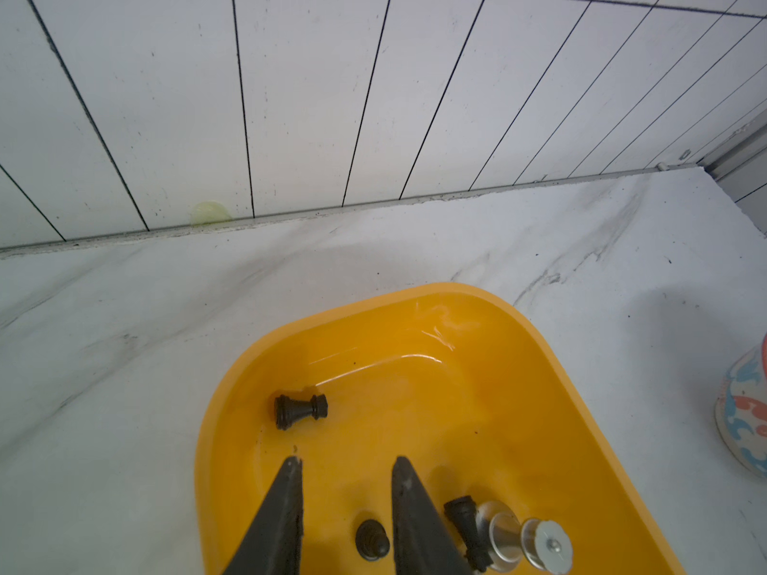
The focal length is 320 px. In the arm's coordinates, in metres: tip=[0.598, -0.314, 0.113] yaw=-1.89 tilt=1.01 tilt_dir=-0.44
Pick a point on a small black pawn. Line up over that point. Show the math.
Small black pawn: pixel (293, 410)
Spot straight below the gripper: (307, 479)
Offset right in the image ≈ -0.011 m
Offset up in the image ≈ 0.029 m
Image right, in the arm's axes = (cos(yaw), sin(yaw)) = (cos(-1.89), sin(-1.89)) = (-0.314, -0.949)
Image up, in the arm's axes = (-sin(yaw), cos(yaw)) = (0.949, -0.314)
Move = offset right × image right + offset up × image up = -0.011 × (-0.314, -0.949) + 0.029 × (0.949, -0.314) = (0.031, 0.001) m
New position = tip + move = (0.598, -0.314) + (0.031, 0.001) = (0.629, -0.313) m
Length of the move = √(0.031² + 0.001²) = 0.031 m
Lined up before the move (within 0.02 m)? 0.031 ≥ 0.02, so no
